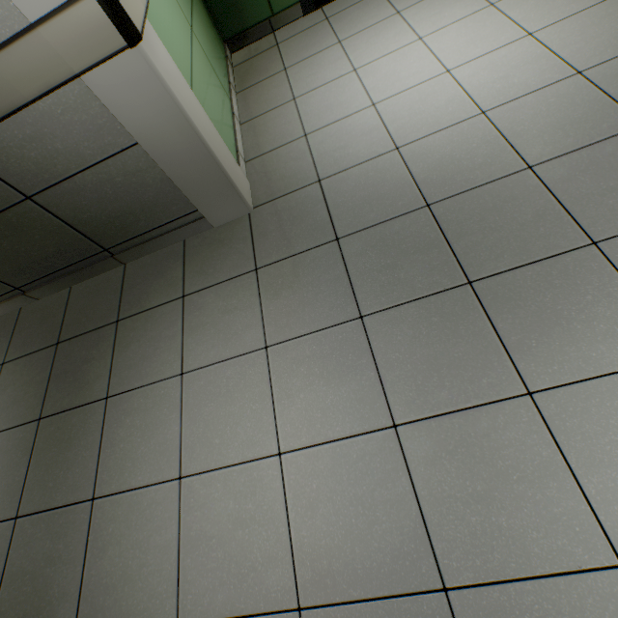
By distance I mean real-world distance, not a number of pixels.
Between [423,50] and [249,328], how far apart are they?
2.31 meters

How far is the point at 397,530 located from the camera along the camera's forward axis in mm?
1084

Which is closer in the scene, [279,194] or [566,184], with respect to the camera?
[566,184]

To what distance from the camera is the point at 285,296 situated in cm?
167

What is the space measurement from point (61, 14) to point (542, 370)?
217 centimetres

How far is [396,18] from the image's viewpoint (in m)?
2.48

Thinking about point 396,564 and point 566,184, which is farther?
point 566,184

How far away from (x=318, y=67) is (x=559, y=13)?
1.61 meters

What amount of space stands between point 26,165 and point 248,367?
4.96 feet

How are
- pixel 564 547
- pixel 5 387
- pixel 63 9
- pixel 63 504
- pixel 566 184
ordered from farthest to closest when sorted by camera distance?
1. pixel 5 387
2. pixel 63 504
3. pixel 566 184
4. pixel 63 9
5. pixel 564 547

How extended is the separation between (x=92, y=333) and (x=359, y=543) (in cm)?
198

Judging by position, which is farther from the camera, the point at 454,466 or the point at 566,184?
the point at 566,184

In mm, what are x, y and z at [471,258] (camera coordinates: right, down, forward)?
(749, -233, 1423)

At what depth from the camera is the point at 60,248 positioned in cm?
204

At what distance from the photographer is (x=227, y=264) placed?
1.91 m

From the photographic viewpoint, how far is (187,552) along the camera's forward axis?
4.17 feet

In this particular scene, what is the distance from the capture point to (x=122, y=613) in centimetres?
125

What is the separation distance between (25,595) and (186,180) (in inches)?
85.1

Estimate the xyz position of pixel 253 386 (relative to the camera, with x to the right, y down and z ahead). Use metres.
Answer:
(-0.27, 0.38, 1.50)

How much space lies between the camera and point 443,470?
1115 mm

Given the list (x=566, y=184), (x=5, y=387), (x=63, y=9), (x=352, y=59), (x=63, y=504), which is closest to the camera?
(x=63, y=9)

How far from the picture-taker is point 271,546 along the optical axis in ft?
3.89

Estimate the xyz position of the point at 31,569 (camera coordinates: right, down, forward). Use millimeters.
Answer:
(-1313, 1231, 1462)
